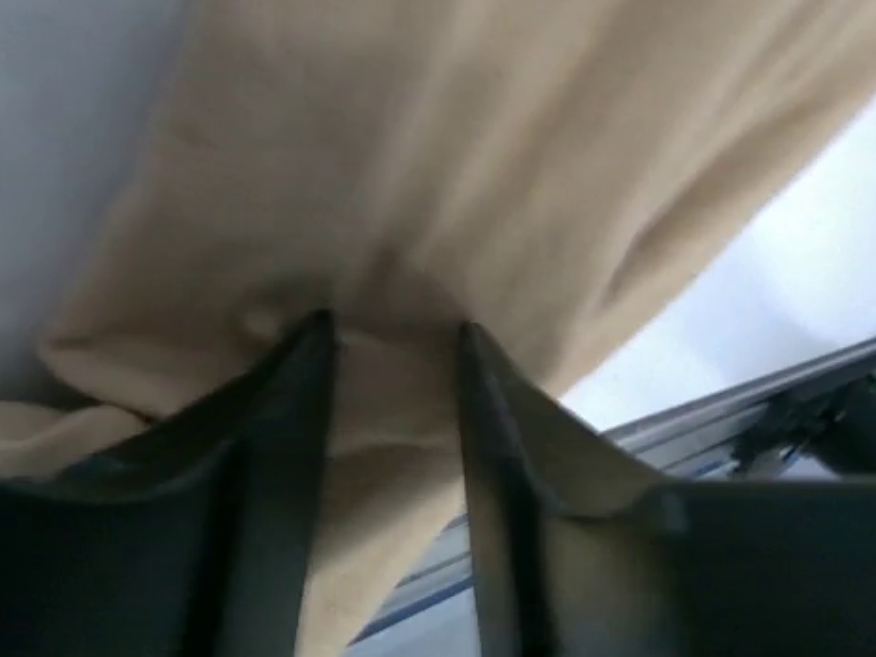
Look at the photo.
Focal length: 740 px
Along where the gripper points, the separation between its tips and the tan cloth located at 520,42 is 30 mm.
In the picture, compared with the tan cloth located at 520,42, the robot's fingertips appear lower.
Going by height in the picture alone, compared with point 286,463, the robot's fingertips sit higher.
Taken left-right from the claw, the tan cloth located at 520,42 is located 23 mm to the right.
